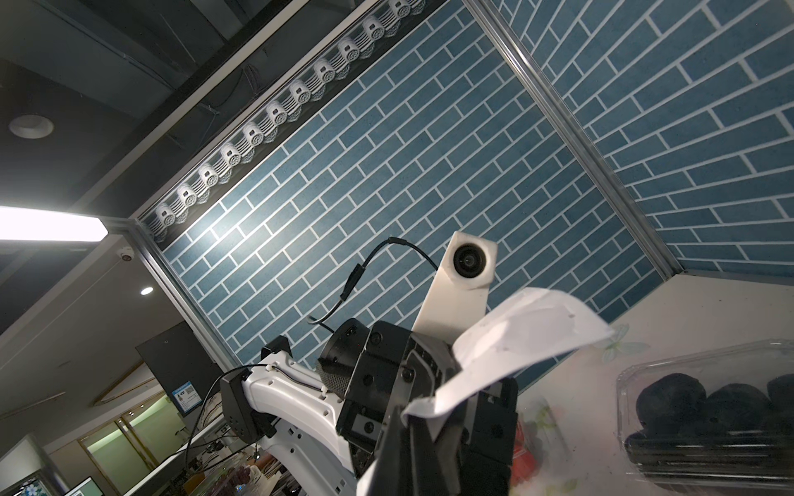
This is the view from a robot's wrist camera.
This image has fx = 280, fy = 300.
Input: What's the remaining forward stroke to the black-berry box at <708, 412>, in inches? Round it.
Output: 6
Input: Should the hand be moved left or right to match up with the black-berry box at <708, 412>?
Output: right
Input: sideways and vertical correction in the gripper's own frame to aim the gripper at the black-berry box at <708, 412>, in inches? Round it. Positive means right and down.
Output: (14, 8)
